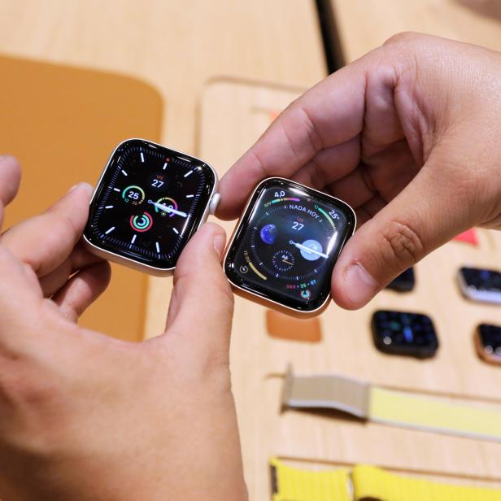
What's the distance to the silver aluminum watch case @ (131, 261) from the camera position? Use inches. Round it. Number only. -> 11
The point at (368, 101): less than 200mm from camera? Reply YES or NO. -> NO
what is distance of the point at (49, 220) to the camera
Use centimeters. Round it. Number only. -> 26
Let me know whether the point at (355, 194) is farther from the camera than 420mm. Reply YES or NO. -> NO
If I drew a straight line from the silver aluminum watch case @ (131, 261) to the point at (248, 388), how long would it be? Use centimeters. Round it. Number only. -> 7
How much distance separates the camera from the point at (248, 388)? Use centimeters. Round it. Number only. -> 31
